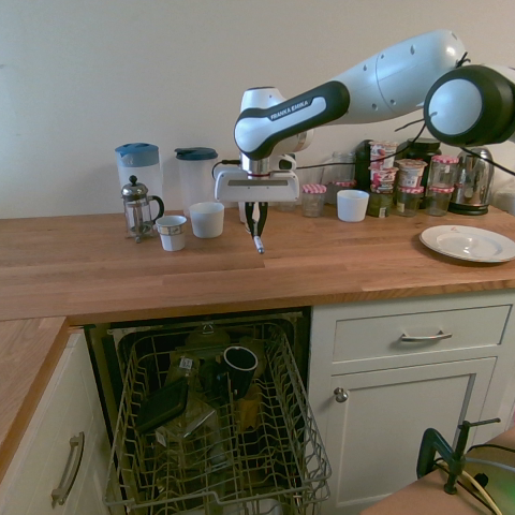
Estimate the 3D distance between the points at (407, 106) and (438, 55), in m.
0.085
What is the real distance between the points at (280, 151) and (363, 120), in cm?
18.6
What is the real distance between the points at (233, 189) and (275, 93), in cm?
23.0
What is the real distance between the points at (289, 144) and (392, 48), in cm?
25.9
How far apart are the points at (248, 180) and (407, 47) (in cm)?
45.4
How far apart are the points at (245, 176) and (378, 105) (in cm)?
37.6
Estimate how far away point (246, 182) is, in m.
1.000
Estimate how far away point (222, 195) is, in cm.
100.3
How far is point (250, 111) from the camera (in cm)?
81.5
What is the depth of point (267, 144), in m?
0.804
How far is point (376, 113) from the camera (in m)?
0.709
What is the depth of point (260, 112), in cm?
79.8
